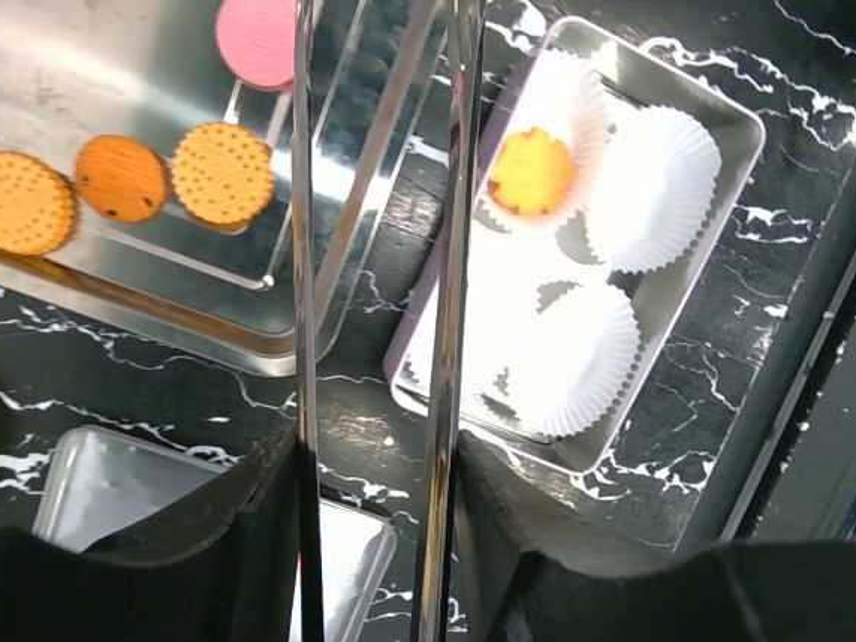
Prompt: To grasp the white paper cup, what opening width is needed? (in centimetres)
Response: ~5.8 cm

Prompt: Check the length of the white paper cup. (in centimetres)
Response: ~8.1 cm

